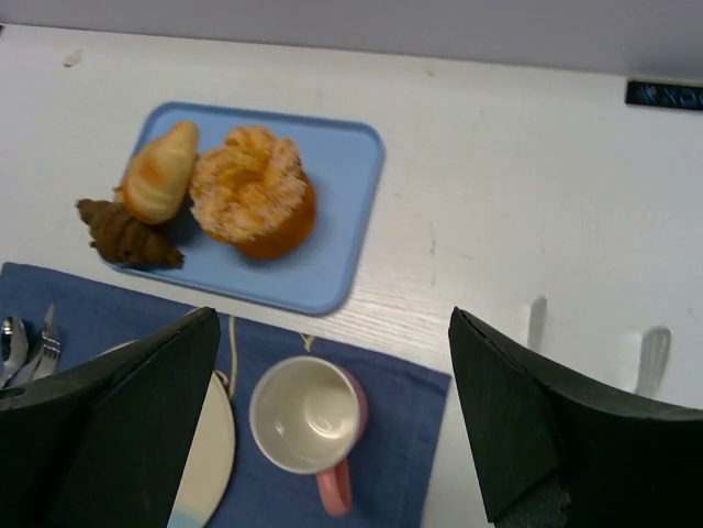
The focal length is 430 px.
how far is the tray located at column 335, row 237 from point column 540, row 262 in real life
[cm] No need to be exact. 21 cm.
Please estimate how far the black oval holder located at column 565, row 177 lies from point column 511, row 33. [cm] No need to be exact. Not found.
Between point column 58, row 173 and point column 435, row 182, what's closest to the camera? Point column 435, row 182.
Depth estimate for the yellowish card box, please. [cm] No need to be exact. Yellowish card box not found.
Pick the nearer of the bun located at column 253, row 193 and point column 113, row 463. Point column 113, row 463.
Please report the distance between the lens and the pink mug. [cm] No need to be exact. 35 cm.
